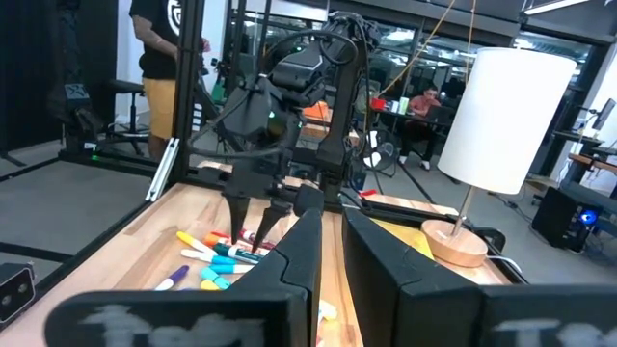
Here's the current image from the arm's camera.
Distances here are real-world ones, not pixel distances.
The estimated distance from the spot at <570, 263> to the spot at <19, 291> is 139 in.
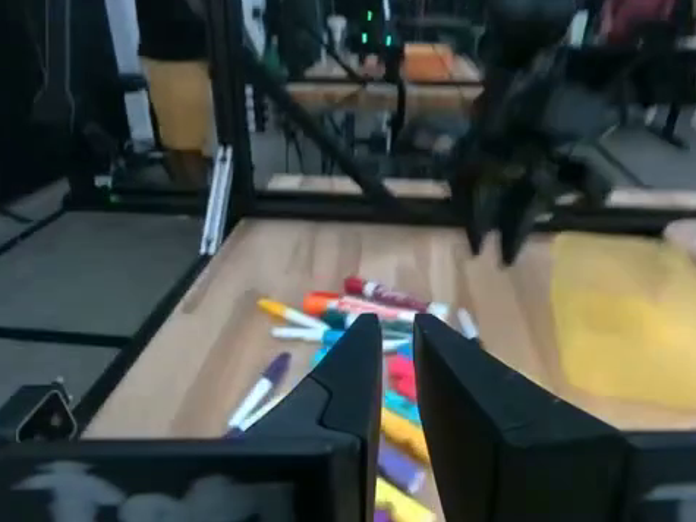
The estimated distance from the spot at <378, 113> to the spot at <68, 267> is 69 in.
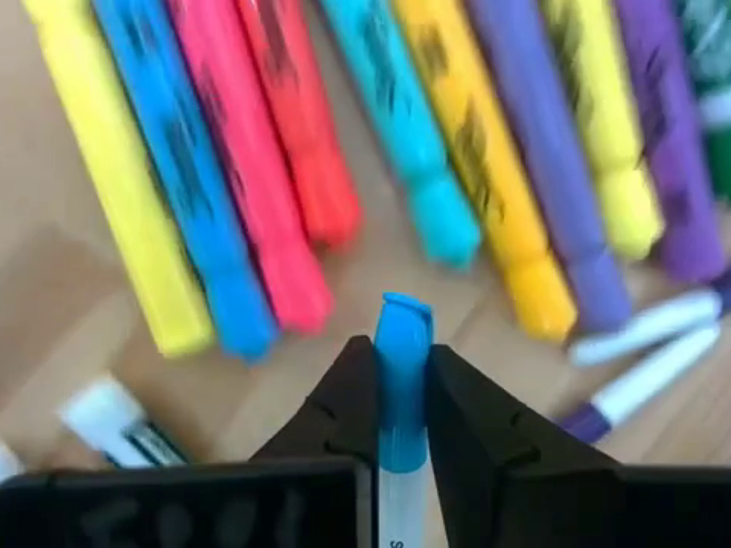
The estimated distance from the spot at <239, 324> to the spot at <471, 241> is 3 in.
